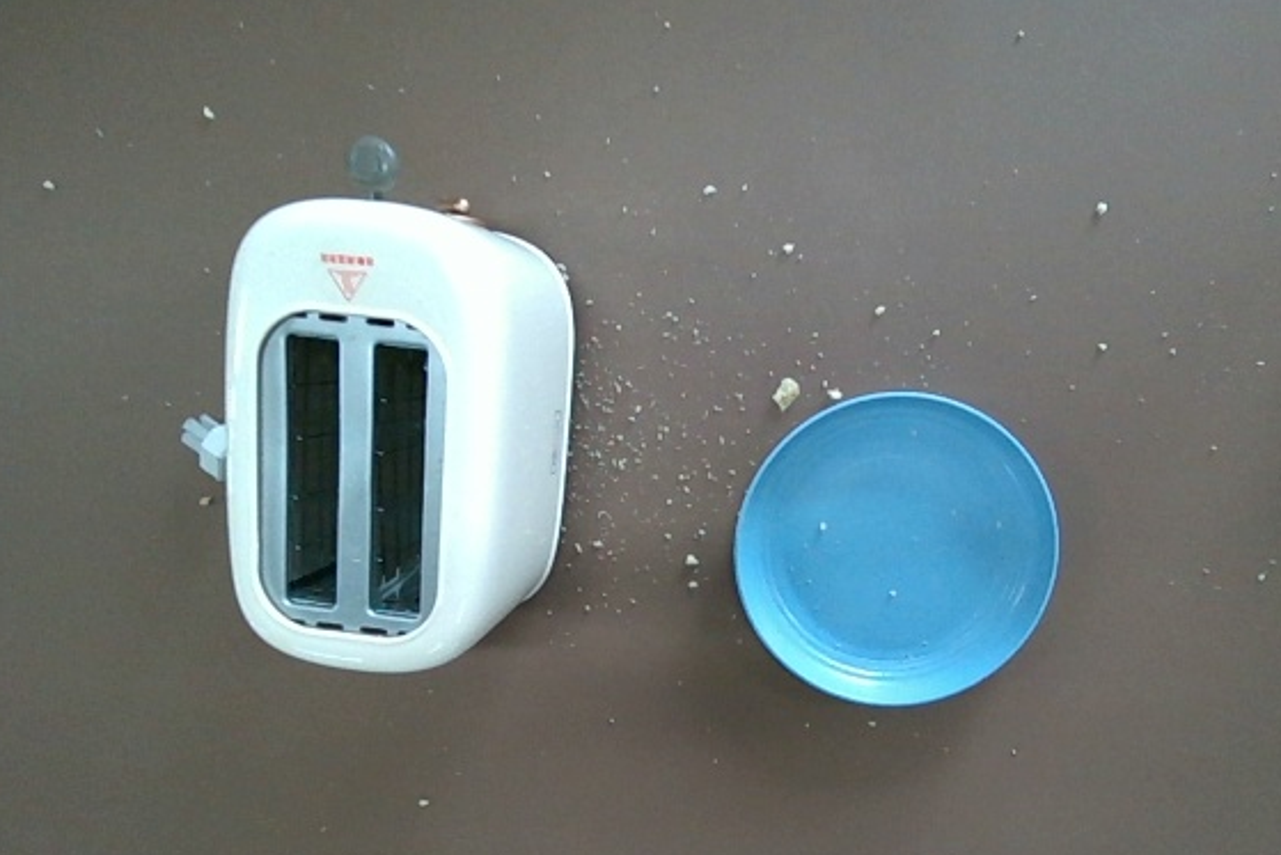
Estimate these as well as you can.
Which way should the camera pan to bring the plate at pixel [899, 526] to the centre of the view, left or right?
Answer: right
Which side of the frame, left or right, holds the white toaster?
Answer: left
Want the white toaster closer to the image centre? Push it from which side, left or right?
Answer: left
